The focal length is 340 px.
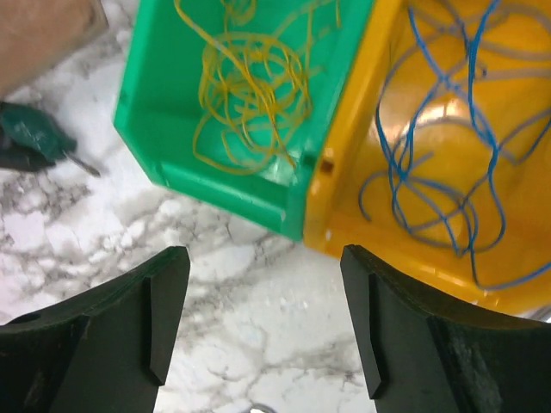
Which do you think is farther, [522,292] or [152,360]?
[522,292]

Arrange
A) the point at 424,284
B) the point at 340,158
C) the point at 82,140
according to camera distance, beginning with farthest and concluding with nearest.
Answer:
the point at 82,140 → the point at 340,158 → the point at 424,284

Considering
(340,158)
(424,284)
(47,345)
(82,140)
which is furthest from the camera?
(82,140)

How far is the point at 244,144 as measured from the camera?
25.0cm

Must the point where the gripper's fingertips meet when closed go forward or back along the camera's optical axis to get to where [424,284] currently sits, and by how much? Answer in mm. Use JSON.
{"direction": "back", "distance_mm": 54}

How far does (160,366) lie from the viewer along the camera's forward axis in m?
0.111

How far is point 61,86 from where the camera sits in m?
0.302

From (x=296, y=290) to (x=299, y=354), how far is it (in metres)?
0.053

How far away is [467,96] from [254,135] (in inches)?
5.56

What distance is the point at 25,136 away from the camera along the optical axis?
11.14 inches

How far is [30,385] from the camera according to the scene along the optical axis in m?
0.057

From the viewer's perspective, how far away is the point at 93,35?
27.9cm

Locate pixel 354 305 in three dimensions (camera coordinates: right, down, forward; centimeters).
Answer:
(2.9, 3.7, 13.0)

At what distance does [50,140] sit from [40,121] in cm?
2.0

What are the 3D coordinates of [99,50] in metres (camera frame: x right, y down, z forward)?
(-0.152, -0.134, 0.284)

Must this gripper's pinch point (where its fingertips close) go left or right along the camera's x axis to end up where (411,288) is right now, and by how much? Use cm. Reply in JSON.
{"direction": "right", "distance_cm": 4.2}

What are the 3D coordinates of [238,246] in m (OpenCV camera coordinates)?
(-0.032, 0.030, 0.270)

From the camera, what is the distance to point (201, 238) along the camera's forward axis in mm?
279

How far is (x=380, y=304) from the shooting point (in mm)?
96

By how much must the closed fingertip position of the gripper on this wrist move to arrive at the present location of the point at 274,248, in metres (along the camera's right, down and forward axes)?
(0.003, 0.011, 0.112)

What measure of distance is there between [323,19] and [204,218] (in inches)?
6.66

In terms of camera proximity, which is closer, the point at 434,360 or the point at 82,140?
the point at 434,360

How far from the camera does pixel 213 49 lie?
236 millimetres

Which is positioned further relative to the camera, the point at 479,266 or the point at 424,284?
the point at 479,266

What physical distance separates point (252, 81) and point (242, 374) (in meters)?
0.235

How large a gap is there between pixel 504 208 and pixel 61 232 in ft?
1.214

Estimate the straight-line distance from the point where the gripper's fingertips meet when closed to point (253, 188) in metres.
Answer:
0.078
